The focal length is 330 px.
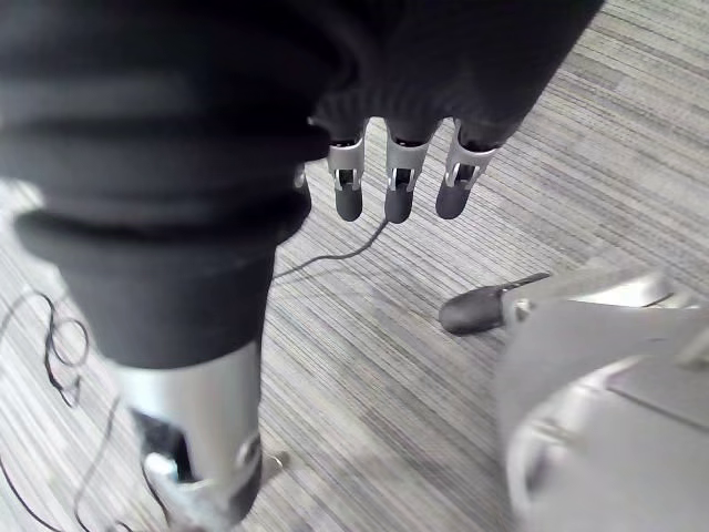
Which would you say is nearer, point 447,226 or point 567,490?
point 567,490

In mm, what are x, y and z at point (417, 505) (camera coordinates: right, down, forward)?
(117, 371, 546)

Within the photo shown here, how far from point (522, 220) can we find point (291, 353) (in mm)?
468

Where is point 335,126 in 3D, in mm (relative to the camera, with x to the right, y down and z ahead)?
(-3, -42, 92)

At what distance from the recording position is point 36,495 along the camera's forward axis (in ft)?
2.46

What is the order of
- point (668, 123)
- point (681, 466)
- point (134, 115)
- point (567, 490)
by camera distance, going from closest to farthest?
point (134, 115), point (681, 466), point (567, 490), point (668, 123)

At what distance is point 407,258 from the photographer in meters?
0.59

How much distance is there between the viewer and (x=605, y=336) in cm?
25.6

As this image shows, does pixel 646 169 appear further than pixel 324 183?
No

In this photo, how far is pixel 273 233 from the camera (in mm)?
62

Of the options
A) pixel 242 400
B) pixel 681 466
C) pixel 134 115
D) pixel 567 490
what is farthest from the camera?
pixel 567 490

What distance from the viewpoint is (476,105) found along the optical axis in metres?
0.08

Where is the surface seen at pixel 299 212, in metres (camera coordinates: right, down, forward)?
(-0.009, -0.013, 0.068)

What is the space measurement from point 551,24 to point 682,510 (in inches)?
8.06

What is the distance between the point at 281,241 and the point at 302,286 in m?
0.59

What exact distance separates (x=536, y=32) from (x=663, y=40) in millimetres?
675

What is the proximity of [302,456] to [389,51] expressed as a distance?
0.67 meters

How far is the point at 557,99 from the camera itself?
524 mm

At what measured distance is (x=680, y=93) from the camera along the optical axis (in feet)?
1.54

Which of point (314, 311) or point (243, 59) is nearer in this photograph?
point (243, 59)

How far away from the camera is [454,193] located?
6.71 inches

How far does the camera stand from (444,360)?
56.1 cm

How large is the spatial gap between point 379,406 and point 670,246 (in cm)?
49.9
